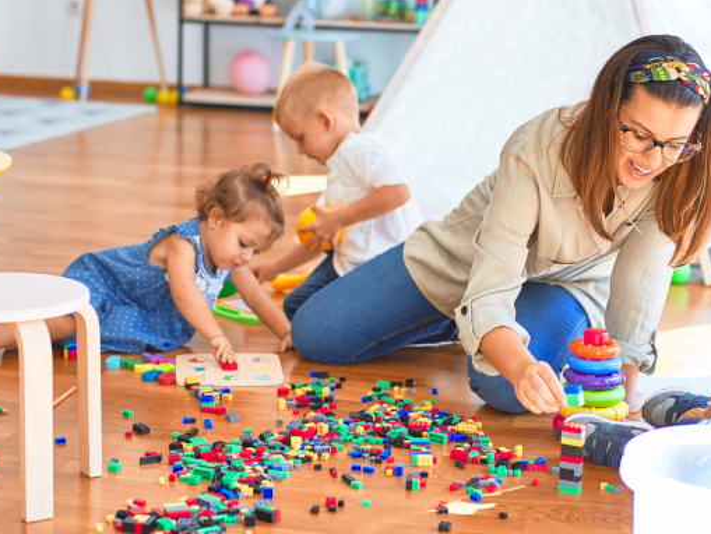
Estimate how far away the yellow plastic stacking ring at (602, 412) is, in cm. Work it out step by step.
Endpoints: (558, 415), (629, 409)
True size ~ 11.1 cm
Size in the image = sqrt((629 - 558)**2 + (415 - 409)**2) = 71 px
Focal length ~ 1270 px
Distance from the camera = focal length * true size / size in the image = 1270 * 11.1 / 71 = 198.5 cm
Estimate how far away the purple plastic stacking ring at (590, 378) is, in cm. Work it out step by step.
Endpoints: (563, 376), (624, 382)
True size ~ 9.1 cm
Size in the image = sqrt((624 - 563)**2 + (382 - 376)**2) = 61 px
Distance from the camera = focal length * true size / size in the image = 1270 * 9.1 / 61 = 189.5 cm
